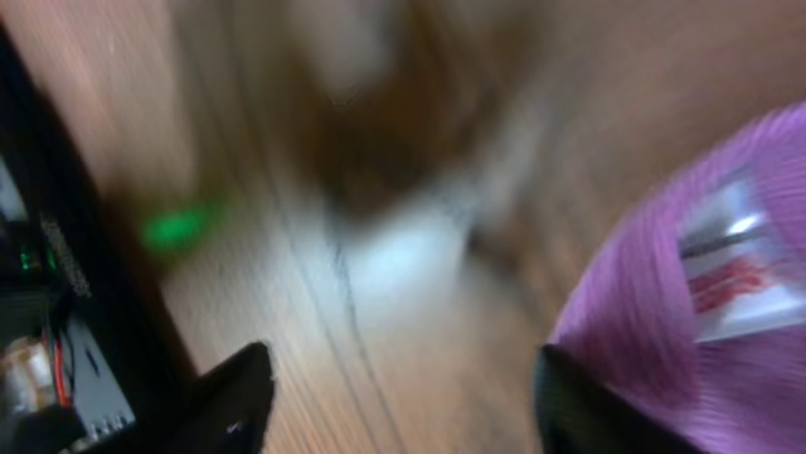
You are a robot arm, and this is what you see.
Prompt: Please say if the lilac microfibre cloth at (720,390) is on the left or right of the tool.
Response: For the lilac microfibre cloth at (720,390), it's right.

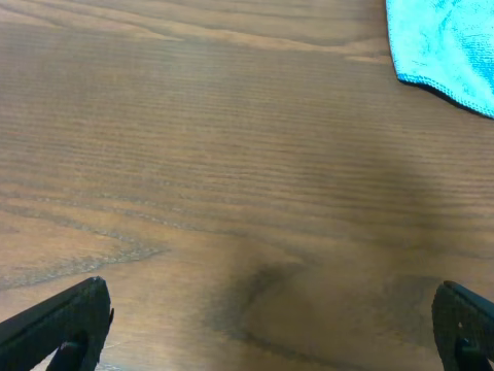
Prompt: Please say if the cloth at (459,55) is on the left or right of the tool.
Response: For the cloth at (459,55), it's right.

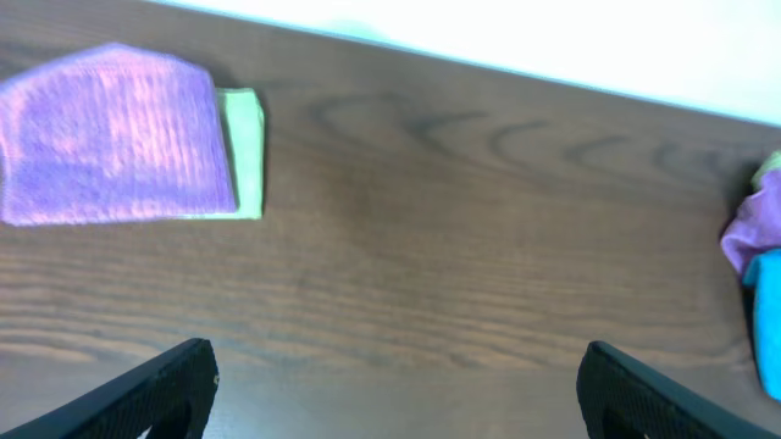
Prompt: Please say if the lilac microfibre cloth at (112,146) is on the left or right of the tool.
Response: For the lilac microfibre cloth at (112,146), it's left.

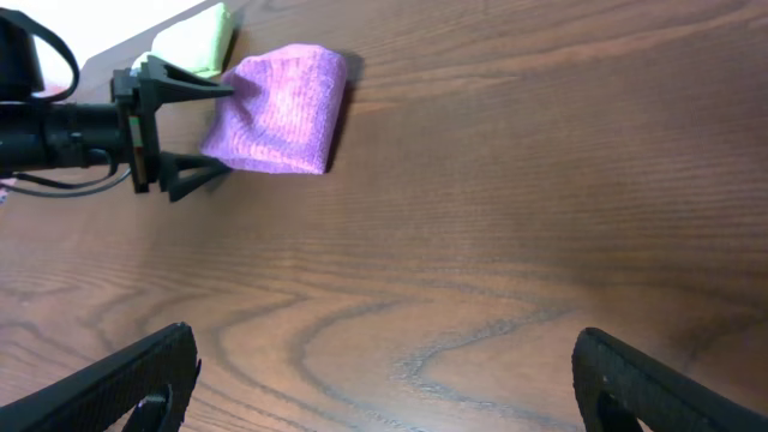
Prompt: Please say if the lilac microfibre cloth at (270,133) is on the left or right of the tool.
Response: For the lilac microfibre cloth at (270,133), it's left.

